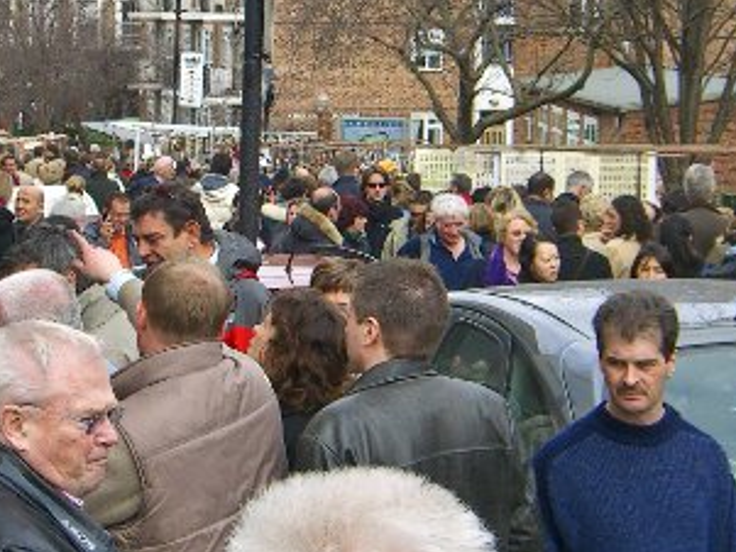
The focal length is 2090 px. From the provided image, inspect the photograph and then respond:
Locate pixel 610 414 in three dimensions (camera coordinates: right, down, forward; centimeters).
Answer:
(67, 38, 584)

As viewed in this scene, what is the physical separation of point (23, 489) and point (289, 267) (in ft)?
31.5

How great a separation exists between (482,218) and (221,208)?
5275mm

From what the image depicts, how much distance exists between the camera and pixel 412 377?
5.87 metres

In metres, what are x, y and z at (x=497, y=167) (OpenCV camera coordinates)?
(1.71, -1.44, 27.62)

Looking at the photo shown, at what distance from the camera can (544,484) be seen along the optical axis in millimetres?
5871

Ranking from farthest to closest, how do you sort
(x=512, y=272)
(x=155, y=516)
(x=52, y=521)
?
(x=512, y=272) → (x=155, y=516) → (x=52, y=521)

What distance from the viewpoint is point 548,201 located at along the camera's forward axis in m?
17.5

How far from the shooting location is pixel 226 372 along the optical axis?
17.9 ft

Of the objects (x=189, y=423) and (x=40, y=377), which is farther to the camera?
(x=189, y=423)

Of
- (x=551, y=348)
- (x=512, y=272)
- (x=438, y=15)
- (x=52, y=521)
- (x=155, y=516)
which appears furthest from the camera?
(x=438, y=15)

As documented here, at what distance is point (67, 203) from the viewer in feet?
54.7

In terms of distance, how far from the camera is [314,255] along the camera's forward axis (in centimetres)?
1569

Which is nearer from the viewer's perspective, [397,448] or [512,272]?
[397,448]

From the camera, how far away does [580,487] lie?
576cm

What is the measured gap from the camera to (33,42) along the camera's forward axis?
257 ft

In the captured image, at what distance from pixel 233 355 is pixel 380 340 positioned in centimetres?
55

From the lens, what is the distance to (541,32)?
40074mm

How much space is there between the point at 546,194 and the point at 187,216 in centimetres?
862

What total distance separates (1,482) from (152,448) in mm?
1068

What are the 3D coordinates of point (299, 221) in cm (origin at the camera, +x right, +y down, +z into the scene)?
(-52, -42, 1583)

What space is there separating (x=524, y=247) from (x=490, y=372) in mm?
4893

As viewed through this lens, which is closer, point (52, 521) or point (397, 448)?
point (52, 521)
